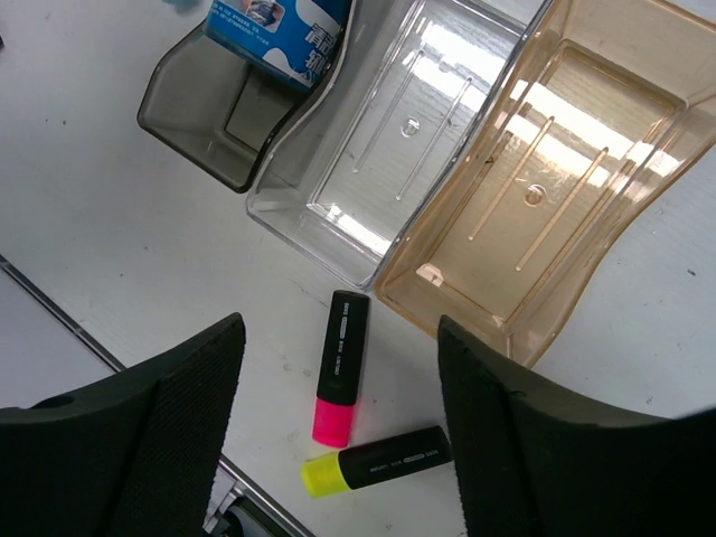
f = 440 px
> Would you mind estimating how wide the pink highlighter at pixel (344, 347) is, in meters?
0.026
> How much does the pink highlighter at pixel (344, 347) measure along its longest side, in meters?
0.105
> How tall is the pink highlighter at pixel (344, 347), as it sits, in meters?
0.016
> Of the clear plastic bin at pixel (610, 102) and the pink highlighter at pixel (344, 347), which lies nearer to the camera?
clear plastic bin
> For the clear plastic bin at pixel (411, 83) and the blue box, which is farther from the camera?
clear plastic bin
